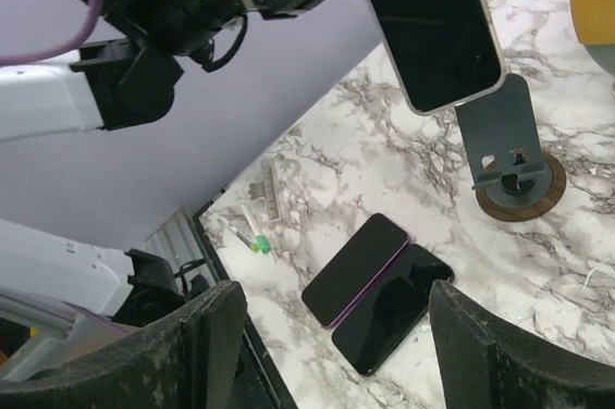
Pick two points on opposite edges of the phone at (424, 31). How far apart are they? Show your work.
Real size ≈ 7.7 cm
Edges: (385, 46), (487, 8)
Size in the image = √((487 - 385)² + (46 - 8)²) = 109 px
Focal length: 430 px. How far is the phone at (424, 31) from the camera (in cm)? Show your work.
Distance from the camera = focal length · real size / size in the image = 430 · 7.7 / 109 = 30.4 cm
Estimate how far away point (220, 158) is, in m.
0.777
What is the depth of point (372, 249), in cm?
51.1
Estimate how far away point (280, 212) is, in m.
0.647
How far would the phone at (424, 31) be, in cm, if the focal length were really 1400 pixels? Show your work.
Distance from the camera = focal length · real size / size in the image = 1400 · 7.7 / 109 = 98.9 cm
